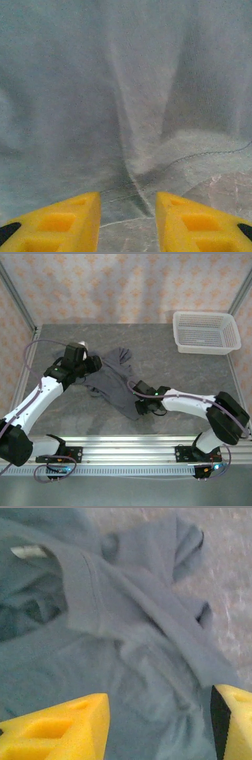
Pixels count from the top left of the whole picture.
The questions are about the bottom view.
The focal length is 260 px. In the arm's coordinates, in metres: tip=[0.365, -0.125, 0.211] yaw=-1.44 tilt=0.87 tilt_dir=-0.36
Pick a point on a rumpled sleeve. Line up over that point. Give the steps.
Rumpled sleeve: pixel (176, 543)
Where the gripper would land: (70, 688)
Offset right in the picture ≈ 0.123 m
Offset up in the picture ≈ 0.184 m
Picture right, in the arm's axes = (cos(yaw), sin(yaw)) = (cos(-1.44), sin(-1.44)) = (0.130, -0.991)
Picture up, in the arm's axes = (-sin(yaw), cos(yaw)) = (0.991, 0.130)
Move = offset right · picture right + offset up · picture up = 0.123 · (0.130, -0.991) + 0.184 · (0.991, 0.130) = (0.198, -0.098) m
New position = tip + move = (0.365, -0.125) + (0.198, -0.098) = (0.563, -0.223) m
Distance to move = √(0.198² + (-0.098)²) = 0.221 m
Lined up before the move (within 0.02 m)? 0.221 ≥ 0.02, so no
